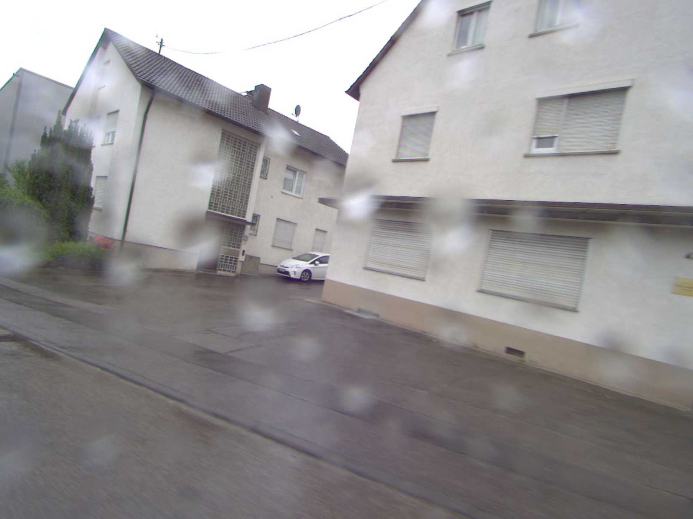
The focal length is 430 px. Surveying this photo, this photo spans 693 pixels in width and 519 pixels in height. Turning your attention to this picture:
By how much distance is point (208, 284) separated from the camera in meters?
15.5

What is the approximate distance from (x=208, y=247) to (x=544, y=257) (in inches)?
554

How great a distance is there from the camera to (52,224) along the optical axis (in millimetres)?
15158

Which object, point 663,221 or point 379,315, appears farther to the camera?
point 379,315

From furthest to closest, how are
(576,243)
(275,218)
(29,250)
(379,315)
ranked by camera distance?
(275,218), (29,250), (379,315), (576,243)

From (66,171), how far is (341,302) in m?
11.2

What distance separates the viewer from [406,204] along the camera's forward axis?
11.7 meters

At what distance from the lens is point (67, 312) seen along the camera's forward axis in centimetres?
773

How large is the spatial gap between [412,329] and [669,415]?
5.56 meters

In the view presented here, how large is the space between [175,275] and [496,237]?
12.0 m

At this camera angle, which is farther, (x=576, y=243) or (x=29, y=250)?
(x=29, y=250)

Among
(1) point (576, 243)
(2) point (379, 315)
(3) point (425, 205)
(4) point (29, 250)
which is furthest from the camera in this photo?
(4) point (29, 250)

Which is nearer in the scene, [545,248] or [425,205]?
[545,248]

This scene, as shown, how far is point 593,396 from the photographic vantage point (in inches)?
290

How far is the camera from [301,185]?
2350 centimetres

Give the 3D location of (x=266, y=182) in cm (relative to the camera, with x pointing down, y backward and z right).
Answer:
(-376, -2159, -408)

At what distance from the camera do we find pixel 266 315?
33.1 feet

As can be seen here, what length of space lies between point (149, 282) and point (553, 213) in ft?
39.6

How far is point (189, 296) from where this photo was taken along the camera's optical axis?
1178 cm

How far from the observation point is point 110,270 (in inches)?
581

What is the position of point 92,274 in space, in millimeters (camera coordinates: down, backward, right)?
(514, -14267, -8732)

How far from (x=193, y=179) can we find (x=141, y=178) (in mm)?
2169

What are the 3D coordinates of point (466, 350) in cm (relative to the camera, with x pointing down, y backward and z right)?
(198, -974, 269)
